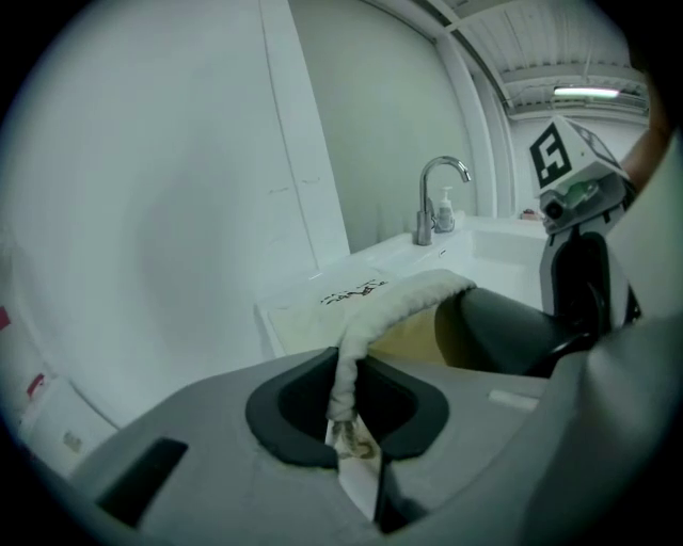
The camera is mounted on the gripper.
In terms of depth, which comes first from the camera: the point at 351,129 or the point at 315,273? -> The point at 315,273.
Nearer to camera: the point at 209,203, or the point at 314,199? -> The point at 209,203.
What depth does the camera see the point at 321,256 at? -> About 369 millimeters.
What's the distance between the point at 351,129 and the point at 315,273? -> About 541 millimeters.
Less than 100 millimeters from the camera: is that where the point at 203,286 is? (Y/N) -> N.
